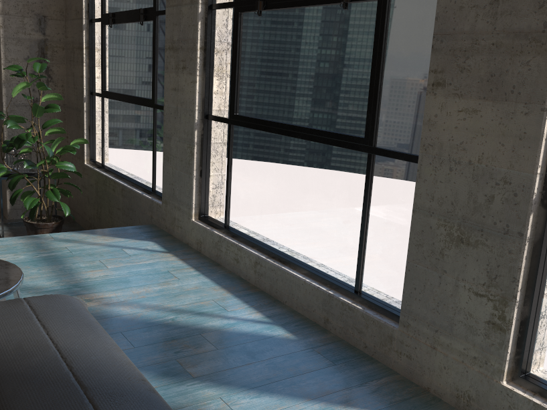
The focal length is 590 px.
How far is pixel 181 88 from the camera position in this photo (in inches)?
144

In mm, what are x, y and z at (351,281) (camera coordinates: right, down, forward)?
(339, 333, 2560)

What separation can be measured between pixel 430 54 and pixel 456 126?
276 mm

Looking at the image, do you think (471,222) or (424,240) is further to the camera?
(424,240)

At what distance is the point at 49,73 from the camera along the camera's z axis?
18.7 ft

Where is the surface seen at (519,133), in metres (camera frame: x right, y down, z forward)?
(0.73, -0.21, 1.76)

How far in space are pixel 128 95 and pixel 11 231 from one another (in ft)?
6.00

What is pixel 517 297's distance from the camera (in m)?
1.81

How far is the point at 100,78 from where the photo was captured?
5174mm

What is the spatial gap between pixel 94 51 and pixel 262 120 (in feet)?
9.27

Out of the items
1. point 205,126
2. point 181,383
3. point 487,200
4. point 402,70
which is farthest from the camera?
point 205,126

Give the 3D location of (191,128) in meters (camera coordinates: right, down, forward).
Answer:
(-0.50, -0.46, 3.60)

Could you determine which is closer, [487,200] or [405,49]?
[487,200]

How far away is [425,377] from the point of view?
2.14 metres

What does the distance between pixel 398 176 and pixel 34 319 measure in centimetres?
164

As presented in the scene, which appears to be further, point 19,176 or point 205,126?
point 19,176

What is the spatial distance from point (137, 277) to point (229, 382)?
1178mm

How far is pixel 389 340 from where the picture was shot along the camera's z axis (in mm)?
2287

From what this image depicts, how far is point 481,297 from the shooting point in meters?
1.91

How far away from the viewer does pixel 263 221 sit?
3.12m

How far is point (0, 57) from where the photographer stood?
18.0 ft

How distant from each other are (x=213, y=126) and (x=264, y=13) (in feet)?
2.59

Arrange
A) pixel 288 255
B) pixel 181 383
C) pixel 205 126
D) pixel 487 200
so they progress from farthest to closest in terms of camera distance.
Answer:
pixel 205 126
pixel 288 255
pixel 181 383
pixel 487 200
